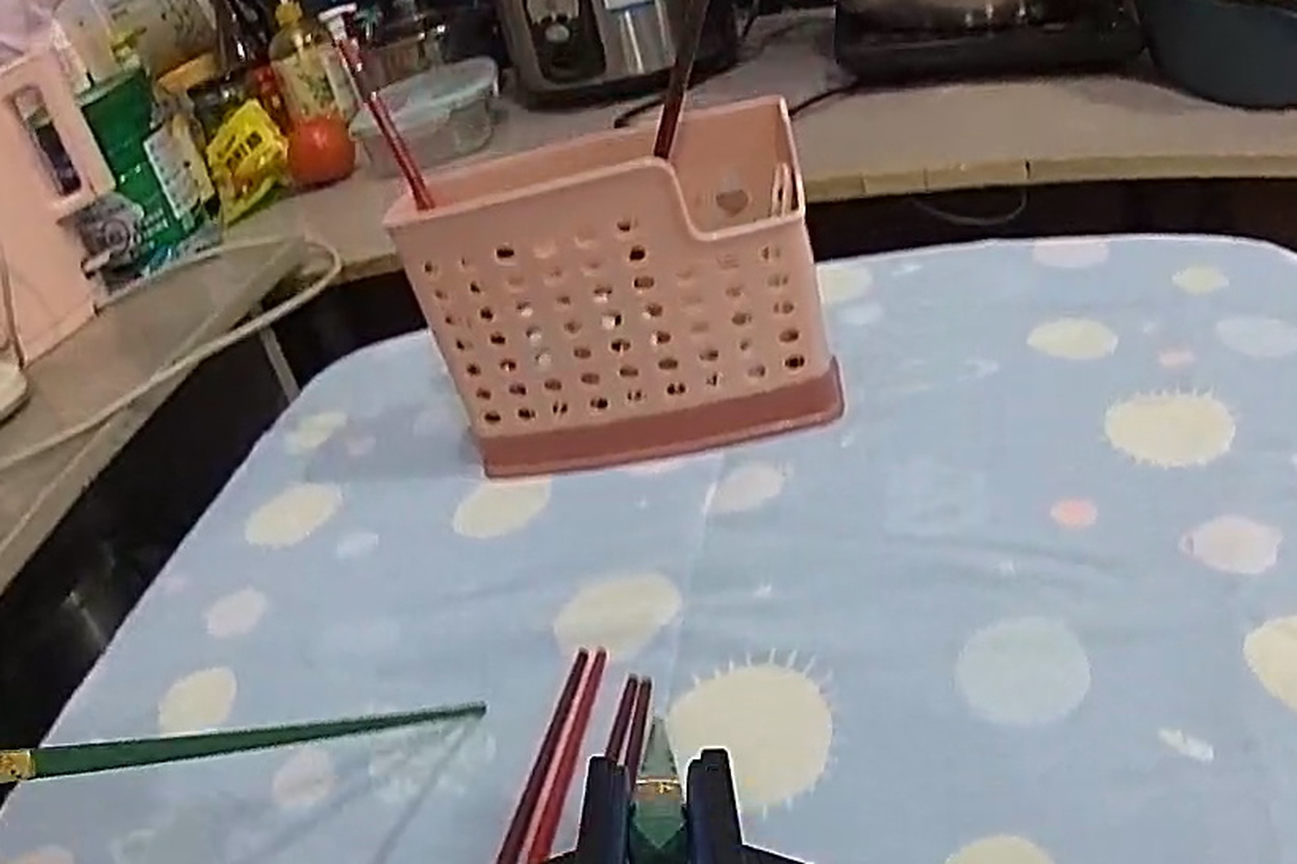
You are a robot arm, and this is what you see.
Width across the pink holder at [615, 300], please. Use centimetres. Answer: around 18.2 cm
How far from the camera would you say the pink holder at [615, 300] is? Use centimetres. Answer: around 43.3 cm
